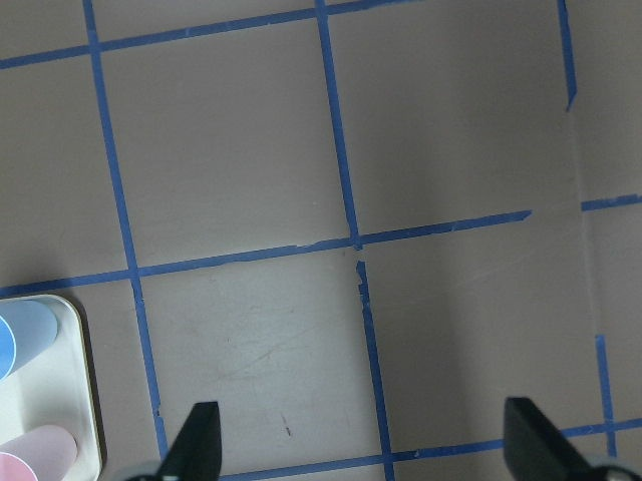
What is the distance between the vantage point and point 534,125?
0.484 meters

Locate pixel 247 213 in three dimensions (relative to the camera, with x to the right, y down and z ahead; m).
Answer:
(-0.086, -0.027, 0.495)

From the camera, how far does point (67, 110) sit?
0.489 meters

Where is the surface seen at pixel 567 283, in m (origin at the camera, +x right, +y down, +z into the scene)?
(0.252, 0.046, 0.495)

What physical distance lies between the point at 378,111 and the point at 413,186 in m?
0.086

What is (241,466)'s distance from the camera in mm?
512

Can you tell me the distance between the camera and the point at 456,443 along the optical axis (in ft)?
1.663

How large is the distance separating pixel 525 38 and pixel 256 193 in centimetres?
31.8

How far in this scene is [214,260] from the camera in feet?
1.637

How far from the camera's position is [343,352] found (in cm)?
50.3

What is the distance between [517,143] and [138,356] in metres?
0.460

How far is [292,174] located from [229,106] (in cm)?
9.6

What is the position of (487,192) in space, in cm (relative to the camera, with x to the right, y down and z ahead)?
(16.5, -4.9, 48.9)

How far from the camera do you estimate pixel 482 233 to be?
0.492 m

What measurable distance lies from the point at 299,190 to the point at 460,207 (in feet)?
0.557

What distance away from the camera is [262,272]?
0.498 meters

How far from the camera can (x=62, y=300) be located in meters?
0.494

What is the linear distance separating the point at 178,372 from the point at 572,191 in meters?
0.460
